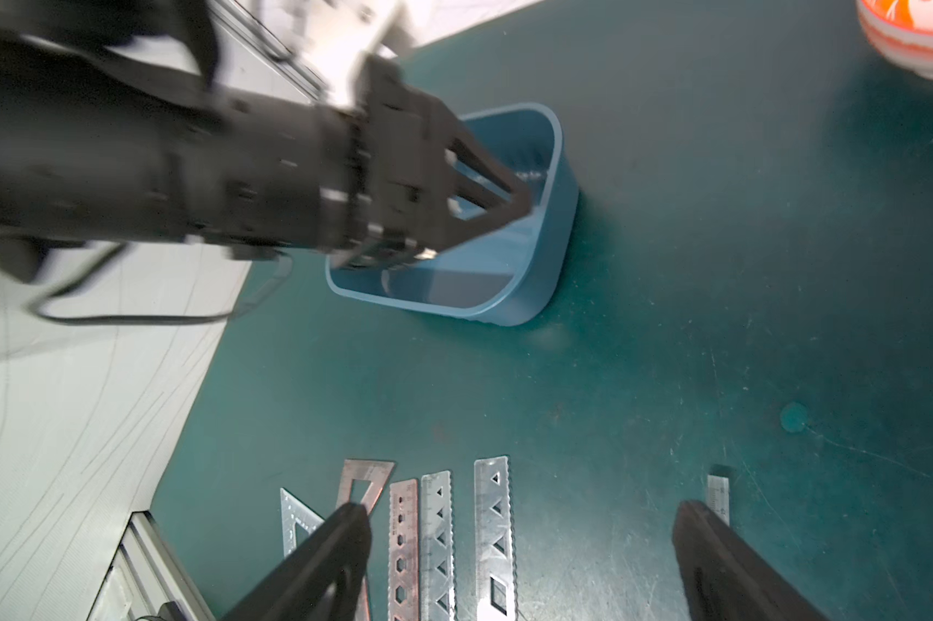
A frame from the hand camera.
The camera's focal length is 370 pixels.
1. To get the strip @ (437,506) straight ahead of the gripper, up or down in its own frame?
down
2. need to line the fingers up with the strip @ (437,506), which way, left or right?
left
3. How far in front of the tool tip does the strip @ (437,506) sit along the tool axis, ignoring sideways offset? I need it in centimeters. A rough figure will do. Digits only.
14
